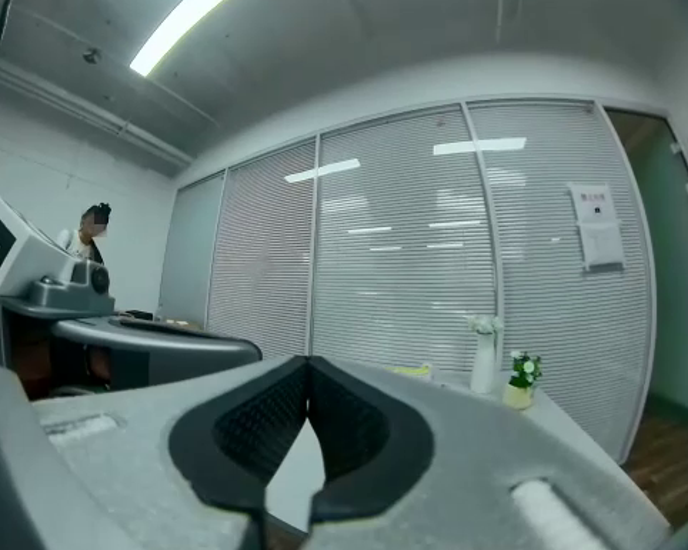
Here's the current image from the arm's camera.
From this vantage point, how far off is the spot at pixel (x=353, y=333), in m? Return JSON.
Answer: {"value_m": 1.384}
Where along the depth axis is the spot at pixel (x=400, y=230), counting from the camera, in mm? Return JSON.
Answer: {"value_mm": 1344}
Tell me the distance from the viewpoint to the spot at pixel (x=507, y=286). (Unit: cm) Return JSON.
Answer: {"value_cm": 110.1}
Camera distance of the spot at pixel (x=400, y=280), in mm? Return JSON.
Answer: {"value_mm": 1318}
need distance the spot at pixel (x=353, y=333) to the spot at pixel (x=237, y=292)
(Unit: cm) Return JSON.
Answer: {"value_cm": 106.2}
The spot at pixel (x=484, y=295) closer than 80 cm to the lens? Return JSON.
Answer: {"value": false}
